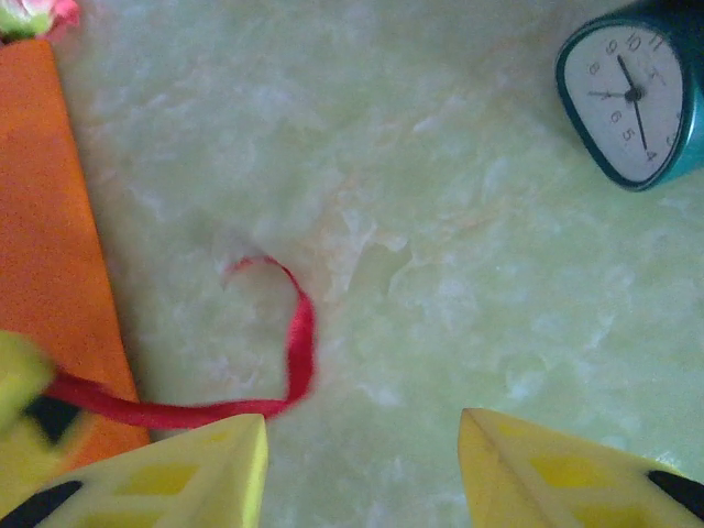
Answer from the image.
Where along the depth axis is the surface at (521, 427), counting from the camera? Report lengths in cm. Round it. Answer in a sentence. Measured from the camera, the surface at (521, 427) is 8 cm away.
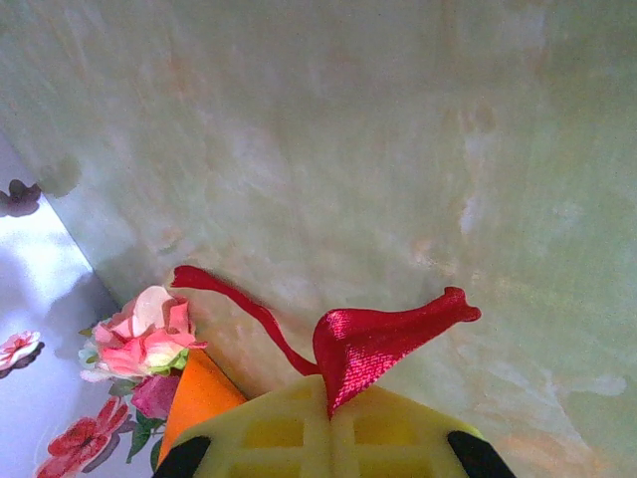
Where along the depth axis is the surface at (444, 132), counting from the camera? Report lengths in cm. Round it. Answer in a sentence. Measured from the camera, the surface at (444, 132) is 11 cm away.
